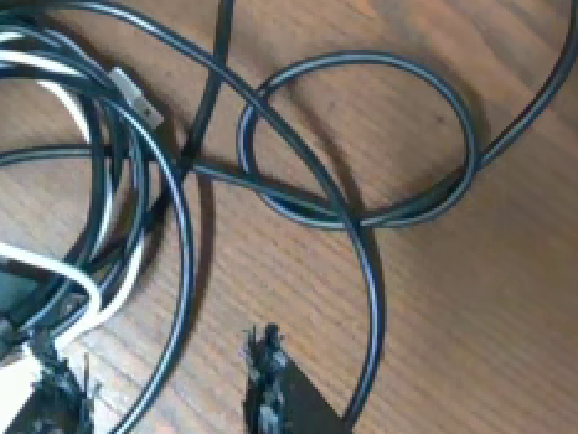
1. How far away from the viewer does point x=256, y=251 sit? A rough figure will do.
~284 millimeters
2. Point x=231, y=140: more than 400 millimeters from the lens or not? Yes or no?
no
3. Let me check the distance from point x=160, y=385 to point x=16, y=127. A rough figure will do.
~104 millimeters
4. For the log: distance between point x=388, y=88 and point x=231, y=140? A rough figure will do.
~59 millimeters
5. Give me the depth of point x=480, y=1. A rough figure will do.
~303 millimeters
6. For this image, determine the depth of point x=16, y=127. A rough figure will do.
~278 millimeters
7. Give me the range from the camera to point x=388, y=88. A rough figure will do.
~296 millimeters
